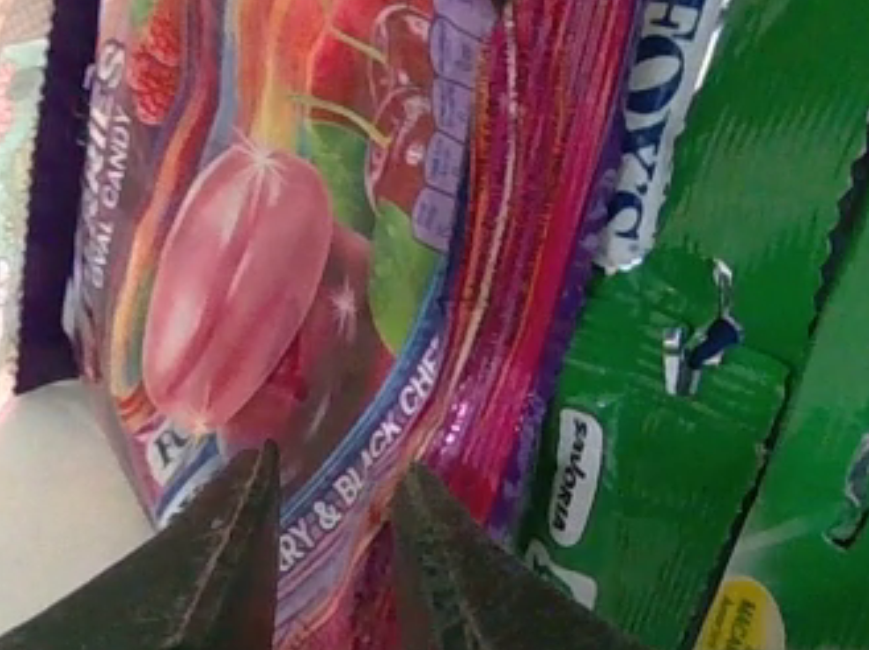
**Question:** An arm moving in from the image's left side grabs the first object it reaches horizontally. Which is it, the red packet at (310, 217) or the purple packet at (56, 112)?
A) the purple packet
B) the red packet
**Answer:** A)

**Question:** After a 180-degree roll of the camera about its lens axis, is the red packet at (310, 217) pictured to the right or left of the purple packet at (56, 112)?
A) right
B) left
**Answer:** B)

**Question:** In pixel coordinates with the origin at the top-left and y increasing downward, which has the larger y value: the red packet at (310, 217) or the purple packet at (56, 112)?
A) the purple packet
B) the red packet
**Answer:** B)

